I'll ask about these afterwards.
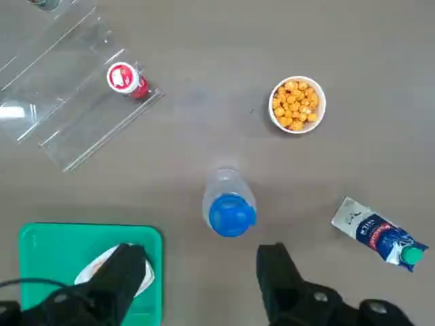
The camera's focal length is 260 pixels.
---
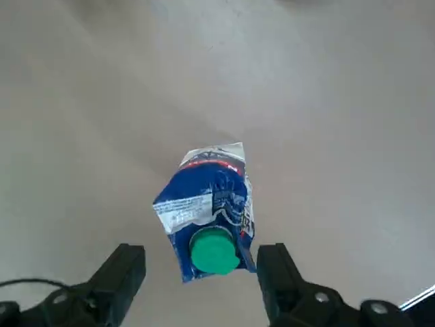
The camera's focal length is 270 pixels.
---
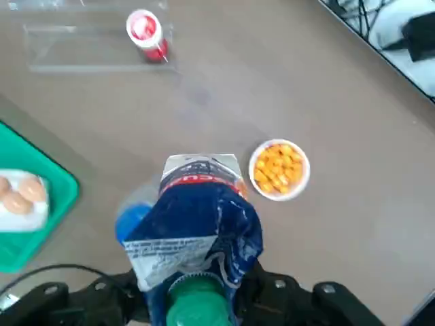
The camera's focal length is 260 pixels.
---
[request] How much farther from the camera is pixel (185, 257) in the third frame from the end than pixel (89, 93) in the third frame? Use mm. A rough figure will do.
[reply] 93 mm.
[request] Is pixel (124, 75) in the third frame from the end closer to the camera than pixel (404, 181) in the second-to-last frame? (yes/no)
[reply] No.
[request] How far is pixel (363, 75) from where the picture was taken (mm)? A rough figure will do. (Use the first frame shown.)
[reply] 593 mm.
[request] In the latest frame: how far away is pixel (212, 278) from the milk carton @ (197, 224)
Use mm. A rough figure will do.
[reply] 27 mm.
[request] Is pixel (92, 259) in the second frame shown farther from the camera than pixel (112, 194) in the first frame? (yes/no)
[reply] No.
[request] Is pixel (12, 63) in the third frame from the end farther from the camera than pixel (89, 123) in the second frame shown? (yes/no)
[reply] Yes.
